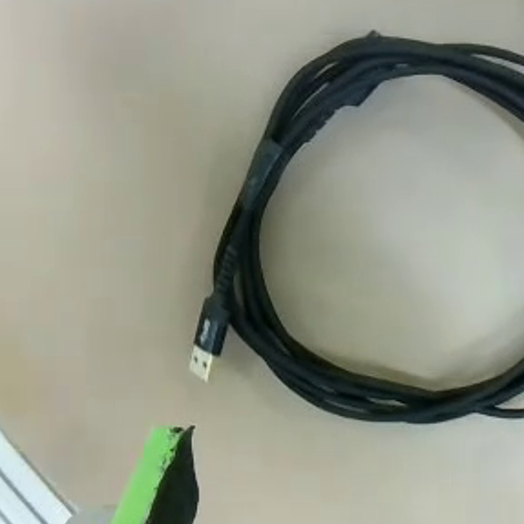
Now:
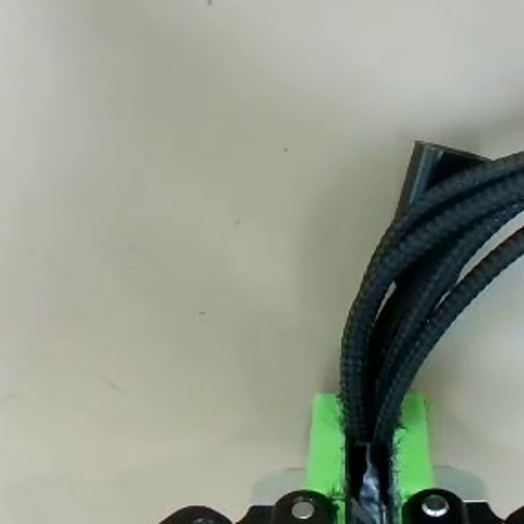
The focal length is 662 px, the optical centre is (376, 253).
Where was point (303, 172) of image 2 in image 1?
[281, 23]
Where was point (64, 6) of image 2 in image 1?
out of view
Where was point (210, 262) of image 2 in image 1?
[219, 56]
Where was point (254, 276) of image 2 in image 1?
[239, 69]
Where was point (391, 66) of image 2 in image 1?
out of view
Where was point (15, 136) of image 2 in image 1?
out of view
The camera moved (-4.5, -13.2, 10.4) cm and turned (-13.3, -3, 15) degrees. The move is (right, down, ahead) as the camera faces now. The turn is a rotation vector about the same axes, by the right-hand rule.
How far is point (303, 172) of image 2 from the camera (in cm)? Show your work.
Match in image 1: (281, 23)
Lens distortion: too large to triangulate
Depth ≈ 14.6 cm
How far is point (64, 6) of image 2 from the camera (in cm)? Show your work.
Match in image 1: out of view, so can't triangulate
Depth ≈ 13.4 cm
